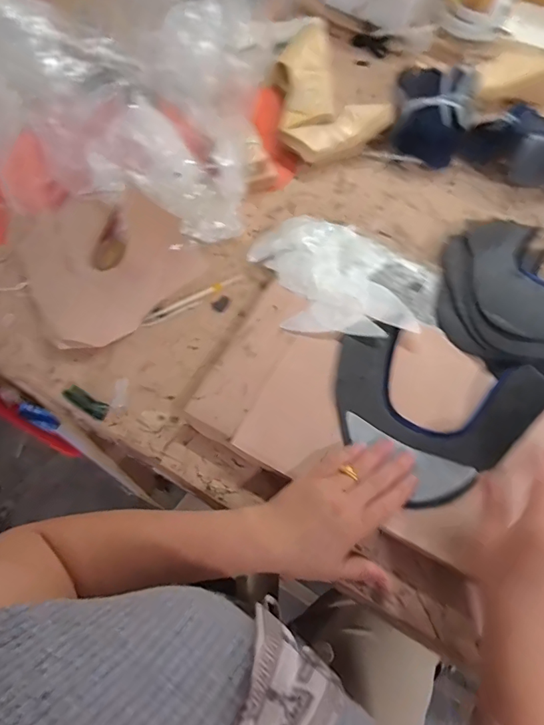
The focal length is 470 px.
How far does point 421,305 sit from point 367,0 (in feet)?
1.75

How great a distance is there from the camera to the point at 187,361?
0.52 m

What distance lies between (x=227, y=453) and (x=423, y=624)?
9.12 inches

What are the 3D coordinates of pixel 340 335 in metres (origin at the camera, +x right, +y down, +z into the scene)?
(0.073, -0.029, 0.509)

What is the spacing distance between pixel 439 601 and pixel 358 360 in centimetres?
23.0

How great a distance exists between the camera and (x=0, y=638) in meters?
0.24

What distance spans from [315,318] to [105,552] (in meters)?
0.30

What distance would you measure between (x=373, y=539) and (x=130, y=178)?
1.419 feet

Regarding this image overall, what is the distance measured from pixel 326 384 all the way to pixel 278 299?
112 millimetres

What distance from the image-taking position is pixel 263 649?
11.41 inches

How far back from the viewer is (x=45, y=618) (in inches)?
10.22

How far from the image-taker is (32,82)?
49.5 centimetres

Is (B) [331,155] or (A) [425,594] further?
(B) [331,155]

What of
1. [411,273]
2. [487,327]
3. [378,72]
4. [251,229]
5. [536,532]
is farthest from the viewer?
[378,72]

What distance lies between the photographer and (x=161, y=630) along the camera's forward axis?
27.0 cm

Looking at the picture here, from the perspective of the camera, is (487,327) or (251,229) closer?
(487,327)

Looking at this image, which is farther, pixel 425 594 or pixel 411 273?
pixel 411 273

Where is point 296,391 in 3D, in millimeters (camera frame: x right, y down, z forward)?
(25, 29, 482)

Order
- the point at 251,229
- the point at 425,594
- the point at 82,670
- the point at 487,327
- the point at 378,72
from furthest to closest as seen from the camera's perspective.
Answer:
the point at 378,72, the point at 251,229, the point at 487,327, the point at 425,594, the point at 82,670

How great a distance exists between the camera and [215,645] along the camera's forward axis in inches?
10.97

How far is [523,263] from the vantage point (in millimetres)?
538

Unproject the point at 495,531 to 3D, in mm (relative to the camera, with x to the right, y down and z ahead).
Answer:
(174, 132, 369)

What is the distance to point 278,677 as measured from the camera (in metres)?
0.28
